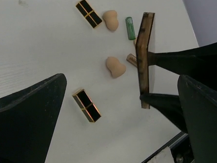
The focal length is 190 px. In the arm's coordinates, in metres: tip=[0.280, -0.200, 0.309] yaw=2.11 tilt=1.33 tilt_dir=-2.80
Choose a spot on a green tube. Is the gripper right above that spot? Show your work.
Green tube: at (130, 28)
Spot straight below the gripper: (33, 108)
Gap right in the image ≈ 0.216 m
Gap up in the image ≈ 0.238 m
Image right, in the arm's axes = (cos(yaw), sin(yaw)) = (cos(2.11), sin(2.11)) = (-0.513, 0.858)
Image up, in the arm's axes = (-sin(yaw), cos(yaw)) = (-0.858, -0.513)
Move = gap right × image right + gap up × image up = 0.216 × (-0.513, 0.858) + 0.238 × (-0.858, -0.513) = (-0.315, 0.063) m
New position = tip + move = (0.280, -0.200) + (-0.315, 0.063) = (-0.035, -0.137) m
Length of the move = √((-0.315)² + 0.063²) = 0.321 m
Lined up (within 0.02 m)? 0.321 ≥ 0.02, so no
